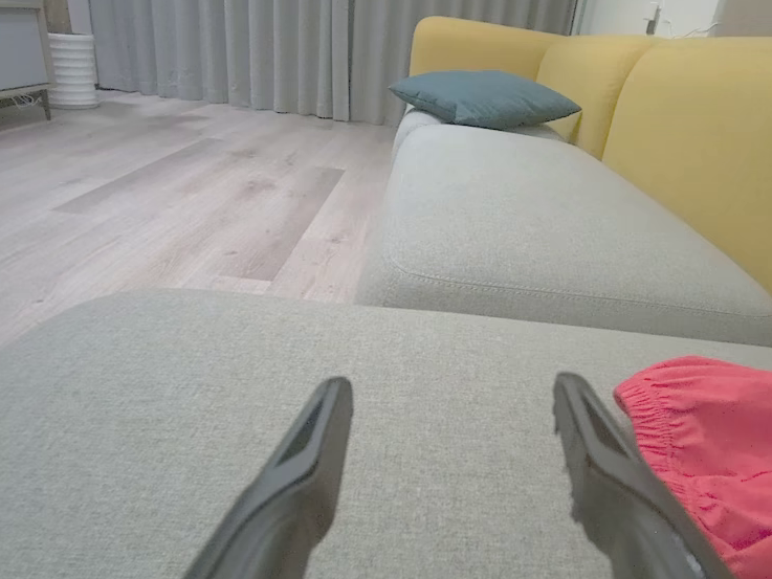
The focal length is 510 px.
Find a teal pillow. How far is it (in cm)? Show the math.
Location: (498, 101)
Endpoints: (402, 99), (570, 99)
Span in pixels = 570 - 402 = 168 px
Physical span ~ 55.3 cm
Distance from the camera = focal length * physical span / span in pixels = 510 * 55.3 / 168 = 167.9 cm
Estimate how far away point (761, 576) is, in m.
0.207
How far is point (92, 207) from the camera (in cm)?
151.2
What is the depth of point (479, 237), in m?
0.661
